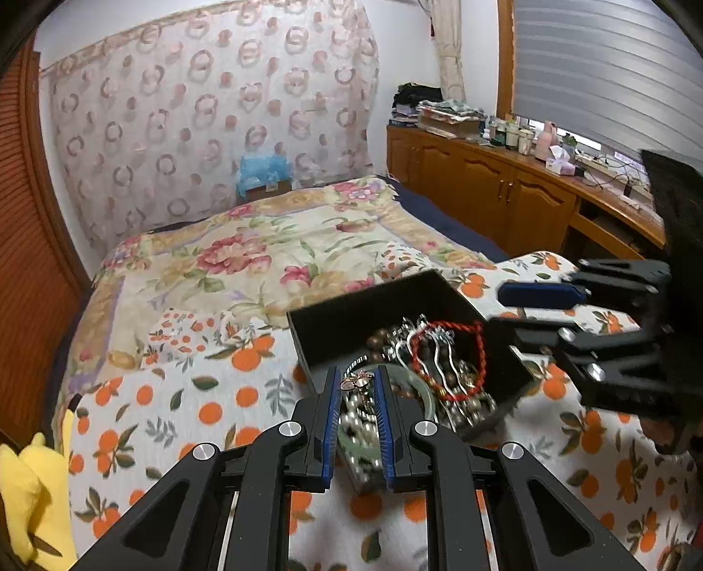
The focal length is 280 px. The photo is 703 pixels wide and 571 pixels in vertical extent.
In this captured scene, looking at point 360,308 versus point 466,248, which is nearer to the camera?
point 360,308

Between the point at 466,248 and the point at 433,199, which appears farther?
the point at 433,199

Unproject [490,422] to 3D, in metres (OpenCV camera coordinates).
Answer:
(0.091, 0.088, 0.153)

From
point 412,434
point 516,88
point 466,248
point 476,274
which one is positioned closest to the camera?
point 412,434

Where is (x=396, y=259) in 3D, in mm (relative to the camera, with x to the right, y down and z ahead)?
(108, -62, 675)

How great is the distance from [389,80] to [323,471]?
7.735 ft

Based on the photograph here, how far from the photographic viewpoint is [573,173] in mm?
1000

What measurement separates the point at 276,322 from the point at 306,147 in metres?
1.59

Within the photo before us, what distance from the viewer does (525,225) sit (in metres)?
1.21

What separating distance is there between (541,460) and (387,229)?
0.94 meters

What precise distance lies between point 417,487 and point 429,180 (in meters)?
1.97

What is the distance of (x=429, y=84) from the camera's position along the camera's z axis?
1806 millimetres

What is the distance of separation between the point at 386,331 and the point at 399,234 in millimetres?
805

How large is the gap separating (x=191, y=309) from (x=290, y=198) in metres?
0.73

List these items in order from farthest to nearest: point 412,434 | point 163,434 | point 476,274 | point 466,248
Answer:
point 466,248 > point 476,274 > point 163,434 > point 412,434

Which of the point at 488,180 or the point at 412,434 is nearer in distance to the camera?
the point at 412,434

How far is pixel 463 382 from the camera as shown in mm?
190

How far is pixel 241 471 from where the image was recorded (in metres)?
0.06

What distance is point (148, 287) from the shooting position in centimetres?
79.1

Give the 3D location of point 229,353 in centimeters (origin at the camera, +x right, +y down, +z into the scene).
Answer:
(-11.1, 6.0, 23.4)

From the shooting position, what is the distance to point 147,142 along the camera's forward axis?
1275 millimetres

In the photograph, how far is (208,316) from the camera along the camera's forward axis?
63.4cm

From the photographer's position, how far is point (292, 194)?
1277 mm
